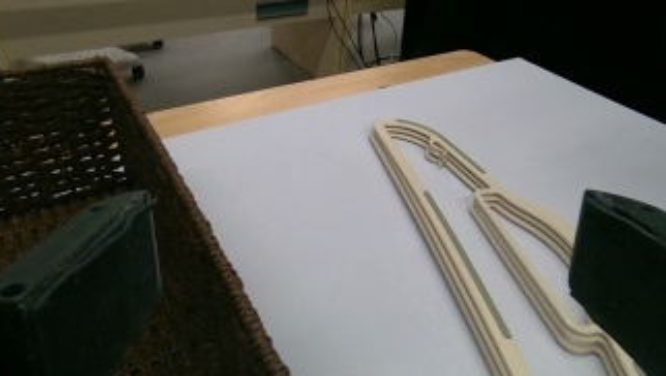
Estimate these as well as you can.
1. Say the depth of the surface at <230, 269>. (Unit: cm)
The surface at <230, 269> sits about 17.6 cm away.
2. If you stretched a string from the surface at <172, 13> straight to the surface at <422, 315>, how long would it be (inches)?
approx 54.8 in
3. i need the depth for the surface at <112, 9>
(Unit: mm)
The surface at <112, 9> sits about 1307 mm away.
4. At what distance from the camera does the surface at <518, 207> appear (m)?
About 0.410 m.
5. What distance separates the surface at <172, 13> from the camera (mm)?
Maybe 1408 mm.
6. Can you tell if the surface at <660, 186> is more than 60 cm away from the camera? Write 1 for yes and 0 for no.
0
